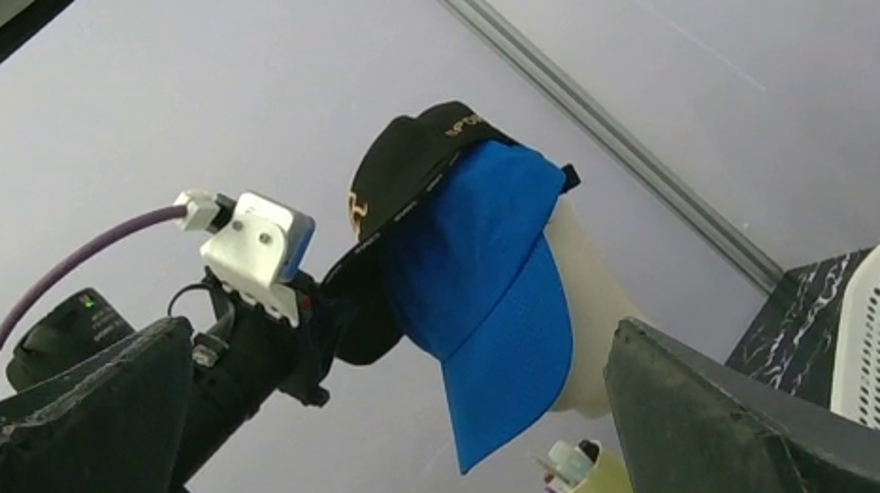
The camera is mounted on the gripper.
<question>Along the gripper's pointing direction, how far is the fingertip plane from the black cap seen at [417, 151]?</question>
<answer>33.3 cm</answer>
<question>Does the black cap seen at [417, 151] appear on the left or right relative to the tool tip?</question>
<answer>right</answer>
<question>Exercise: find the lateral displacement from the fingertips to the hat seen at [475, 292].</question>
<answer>right 5.5 cm</answer>
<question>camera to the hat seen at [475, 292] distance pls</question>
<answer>52.2 cm</answer>
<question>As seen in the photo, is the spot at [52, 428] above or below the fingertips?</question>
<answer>below</answer>
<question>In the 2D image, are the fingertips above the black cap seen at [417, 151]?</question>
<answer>no</answer>
